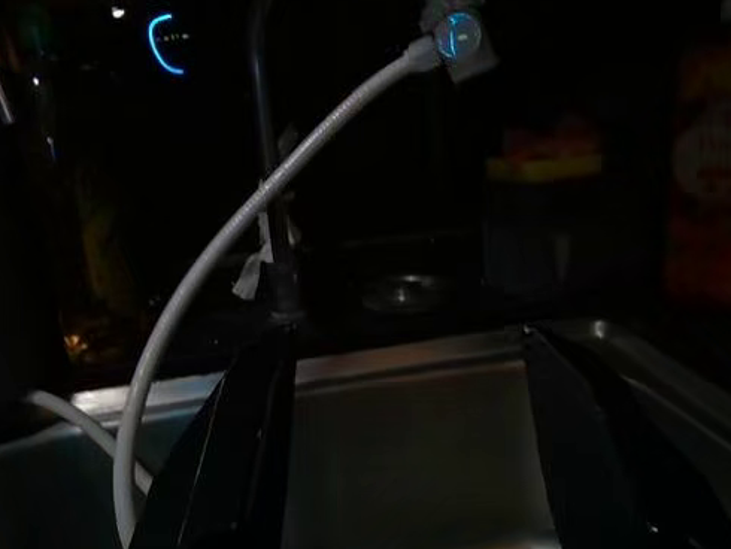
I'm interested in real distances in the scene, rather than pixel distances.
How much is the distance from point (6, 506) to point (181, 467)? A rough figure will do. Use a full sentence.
The distance separating point (6, 506) and point (181, 467) is roughly 43 cm.

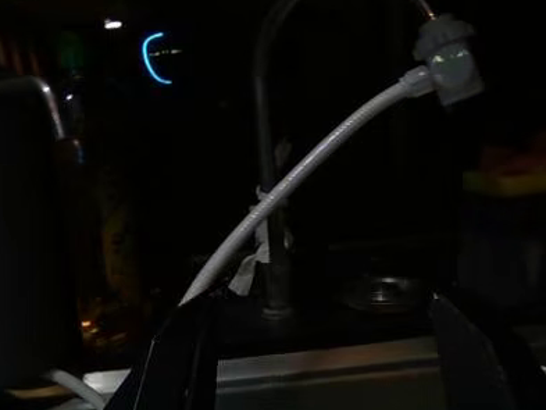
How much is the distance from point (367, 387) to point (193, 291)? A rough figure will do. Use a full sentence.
The distance separating point (367, 387) and point (193, 291) is roughly 18 cm.

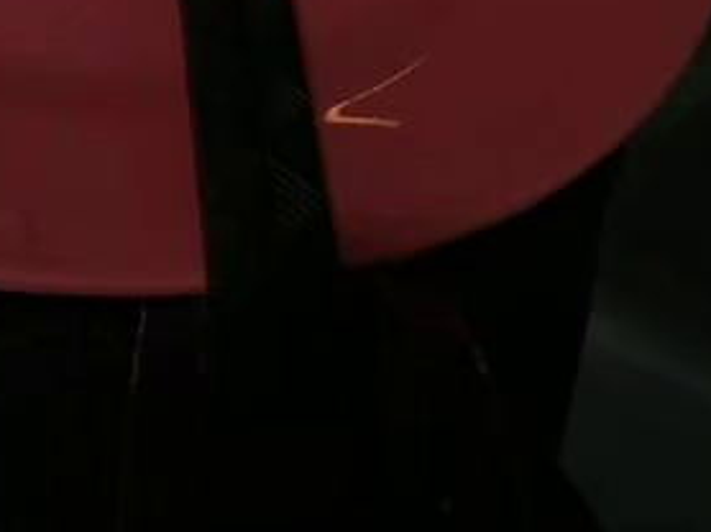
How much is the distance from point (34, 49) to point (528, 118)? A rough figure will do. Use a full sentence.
The distance separating point (34, 49) and point (528, 118) is roughly 6 cm.

